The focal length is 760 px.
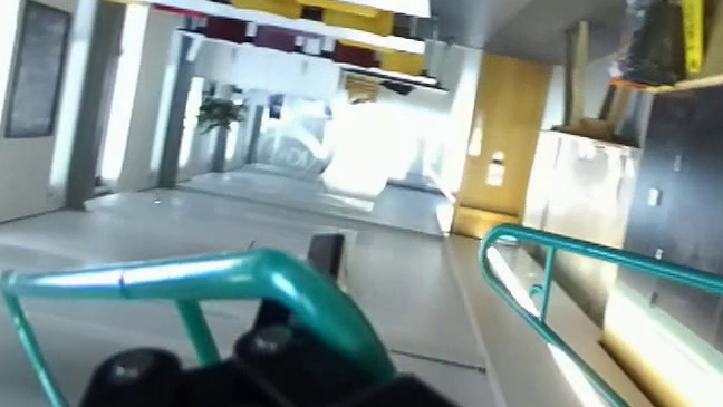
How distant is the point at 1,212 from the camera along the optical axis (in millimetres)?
6603

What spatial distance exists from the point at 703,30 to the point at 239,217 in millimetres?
4612

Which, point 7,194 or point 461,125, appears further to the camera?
point 461,125

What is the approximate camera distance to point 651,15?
524.0cm

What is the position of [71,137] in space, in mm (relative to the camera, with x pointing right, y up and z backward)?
(-2643, 613, -7122)

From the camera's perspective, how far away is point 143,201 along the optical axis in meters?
7.660

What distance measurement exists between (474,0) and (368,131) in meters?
1.942

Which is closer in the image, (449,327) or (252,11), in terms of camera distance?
(252,11)

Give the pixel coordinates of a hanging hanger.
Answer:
[299, 298]

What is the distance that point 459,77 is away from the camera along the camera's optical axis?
26.514 feet

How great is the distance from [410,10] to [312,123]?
420.7 centimetres

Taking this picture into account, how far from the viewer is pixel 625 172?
21.108 ft

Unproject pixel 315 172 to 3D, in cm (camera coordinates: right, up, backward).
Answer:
(-47.9, 33.8, -809.2)

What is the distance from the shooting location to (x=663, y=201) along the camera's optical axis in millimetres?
5196

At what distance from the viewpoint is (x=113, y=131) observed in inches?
293.08

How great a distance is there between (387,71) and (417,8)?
3.714 meters

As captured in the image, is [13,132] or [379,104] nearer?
[13,132]

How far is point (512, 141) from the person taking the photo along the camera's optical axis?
818.2 cm
